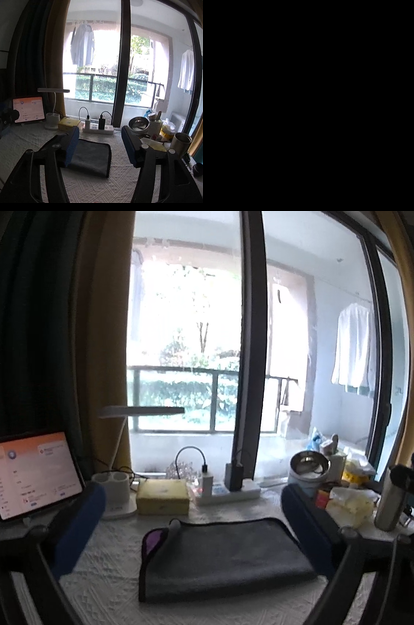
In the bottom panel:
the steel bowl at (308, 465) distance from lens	59 cm
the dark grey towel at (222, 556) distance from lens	34 cm
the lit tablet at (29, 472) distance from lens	36 cm
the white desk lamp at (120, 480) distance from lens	49 cm
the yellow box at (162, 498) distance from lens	46 cm
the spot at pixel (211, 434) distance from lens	75 cm
